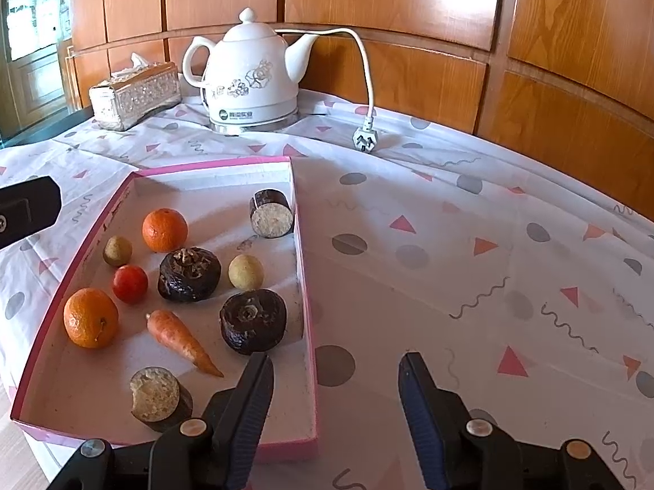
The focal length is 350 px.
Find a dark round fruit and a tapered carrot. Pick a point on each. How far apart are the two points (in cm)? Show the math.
Dark round fruit: pixel (252, 318), depth ≈ 19.9 cm
Tapered carrot: pixel (164, 326), depth ≈ 19.4 cm
Offset in the image plane ≈ 5.7 cm
Depth offset = 19.9 - 19.4 = 0.5 cm
Distance = sqrt(offset in the image plane^2 + depth offset^2) = sqrt(5.7^2 + 0.5^2) = 5.7 cm
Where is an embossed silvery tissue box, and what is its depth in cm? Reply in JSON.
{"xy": [145, 88], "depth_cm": 53.4}
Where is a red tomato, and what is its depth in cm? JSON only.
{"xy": [130, 282], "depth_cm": 21.8}
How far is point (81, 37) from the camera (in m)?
0.814
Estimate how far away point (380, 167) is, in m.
0.389
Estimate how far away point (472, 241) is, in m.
0.318
